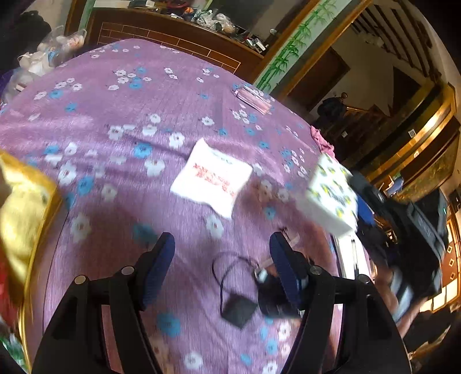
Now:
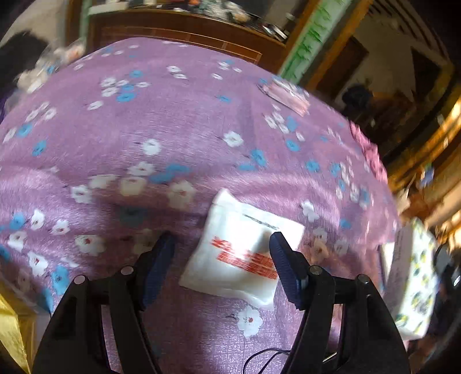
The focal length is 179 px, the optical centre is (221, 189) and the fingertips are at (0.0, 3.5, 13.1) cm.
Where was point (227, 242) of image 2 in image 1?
[201, 167]
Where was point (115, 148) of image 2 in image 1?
[132, 115]
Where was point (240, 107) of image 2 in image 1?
[214, 102]
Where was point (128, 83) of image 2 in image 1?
[136, 76]
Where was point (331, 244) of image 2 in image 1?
[275, 192]
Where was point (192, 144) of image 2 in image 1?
[180, 120]
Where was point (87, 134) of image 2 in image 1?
[110, 104]
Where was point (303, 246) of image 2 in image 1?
[251, 187]
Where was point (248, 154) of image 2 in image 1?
[217, 130]
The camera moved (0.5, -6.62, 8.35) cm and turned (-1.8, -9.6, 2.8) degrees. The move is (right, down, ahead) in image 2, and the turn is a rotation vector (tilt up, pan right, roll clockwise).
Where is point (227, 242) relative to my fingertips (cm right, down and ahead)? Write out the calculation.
Match in image 1: (201, 167)
Lens distortion: small
With the camera's turn undone = (201, 167) rotated by (1.8, 9.6, -2.8) degrees = (230, 162)
Parallax in y = 162 - 242 = -80 px
Pixels from centre = 162 - 189 = -27 px
Depth = (focal length * move down - pixels from centre * move ahead) / parallax = (179 * (-6.62) - (-27) * 8.35) / (-80) = (-1184.98 - (-225.45)) / (-80) = -959.53 / (-80) = 12.0 cm
Right of the camera ~ 0.4 cm
Down from the camera ~ 3.7 cm
From the fingertips = (right, down, depth) - fingertips = (0.4, 3.7, 12.0) - (0.0, 3.5, 13.1) = (0.4, 0.2, -1.1) cm
Would the fingertips close on that exact spot? yes
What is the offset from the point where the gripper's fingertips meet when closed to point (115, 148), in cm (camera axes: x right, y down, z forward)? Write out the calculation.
Match in image 1: (132, 115)
Lens distortion: too large to triangulate
Depth by eye ~ 14.3 cm
Right of the camera ~ -9.9 cm
Down from the camera ~ -3.9 cm
From the fingertips = (right, down, depth) - fingertips = (-9.9, -3.9, 14.3) - (0.0, 3.5, 13.1) = (-9.9, -7.4, 1.2) cm
Would the fingertips close on that exact spot? no
